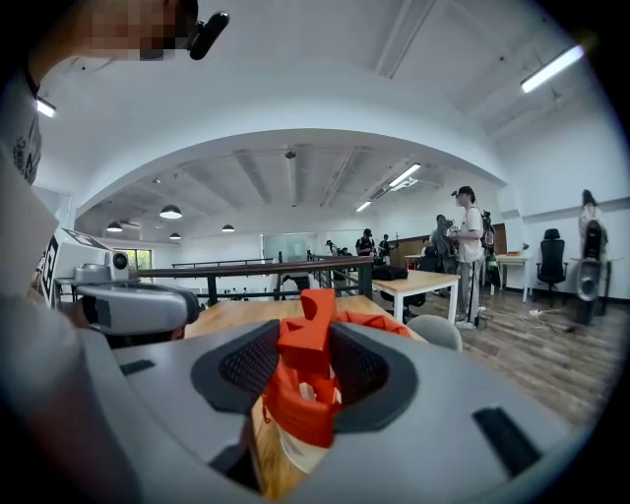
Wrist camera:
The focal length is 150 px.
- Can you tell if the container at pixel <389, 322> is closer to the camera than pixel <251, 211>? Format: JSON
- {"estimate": true}
